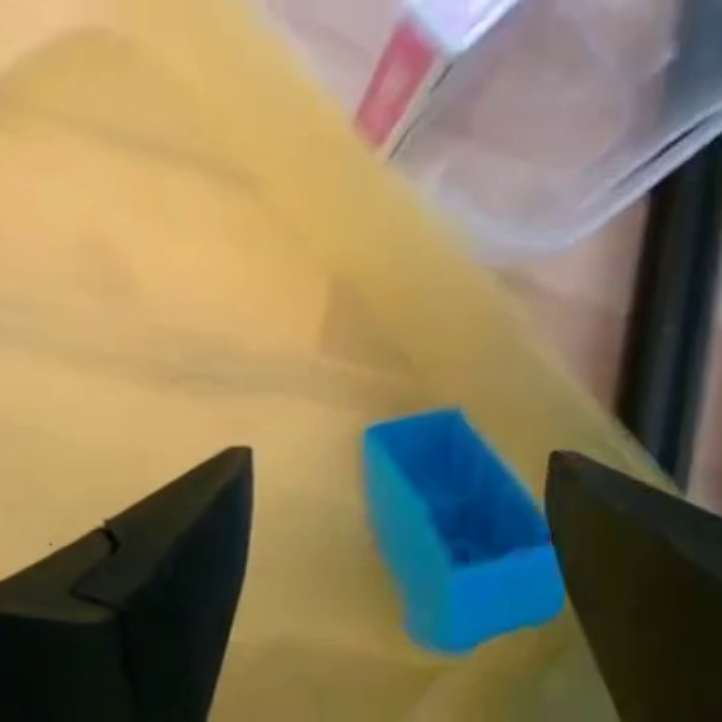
**Question:** What tool-frame translation puts the tip on the small blue brick at pixel (460, 532)?
**Answer:** Right by 2.1 cm, then down by 4.8 cm, then forward by 5.1 cm.

